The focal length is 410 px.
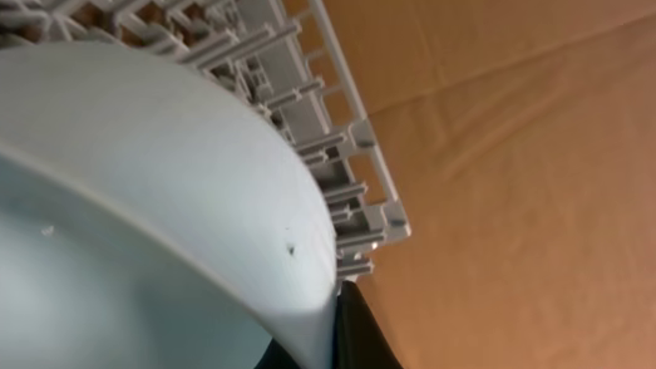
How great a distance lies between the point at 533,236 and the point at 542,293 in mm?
79

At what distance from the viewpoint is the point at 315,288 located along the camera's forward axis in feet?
0.25

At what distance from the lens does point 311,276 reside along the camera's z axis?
7.8 cm

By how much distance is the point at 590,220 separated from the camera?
46.4 centimetres

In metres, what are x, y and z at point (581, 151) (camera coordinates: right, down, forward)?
(0.273, -0.036, 0.442)

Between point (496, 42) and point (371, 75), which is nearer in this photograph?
point (496, 42)

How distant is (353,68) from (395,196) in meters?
0.16

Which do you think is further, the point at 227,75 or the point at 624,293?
the point at 624,293

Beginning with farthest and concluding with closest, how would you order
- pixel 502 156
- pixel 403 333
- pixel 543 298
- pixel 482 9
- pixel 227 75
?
pixel 403 333, pixel 543 298, pixel 502 156, pixel 482 9, pixel 227 75

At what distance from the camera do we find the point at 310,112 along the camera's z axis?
0.43 meters

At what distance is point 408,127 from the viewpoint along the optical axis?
1.623 ft

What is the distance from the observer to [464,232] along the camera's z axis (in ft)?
1.71

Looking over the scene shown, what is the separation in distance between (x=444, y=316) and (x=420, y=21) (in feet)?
1.28

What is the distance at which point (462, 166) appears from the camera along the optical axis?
19.31 inches

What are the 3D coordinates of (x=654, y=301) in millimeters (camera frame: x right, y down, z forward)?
(371, 133, 474)

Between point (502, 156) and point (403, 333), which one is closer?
point (502, 156)

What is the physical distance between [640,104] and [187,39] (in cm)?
44.4

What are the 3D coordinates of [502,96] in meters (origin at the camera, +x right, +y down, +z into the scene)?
(0.192, -0.098, 0.448)

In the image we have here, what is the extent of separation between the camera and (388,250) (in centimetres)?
56.6

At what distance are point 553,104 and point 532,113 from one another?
2.2 centimetres

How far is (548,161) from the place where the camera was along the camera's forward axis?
45.6 centimetres

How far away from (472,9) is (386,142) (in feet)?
0.58

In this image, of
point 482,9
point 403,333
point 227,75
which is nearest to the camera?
point 227,75
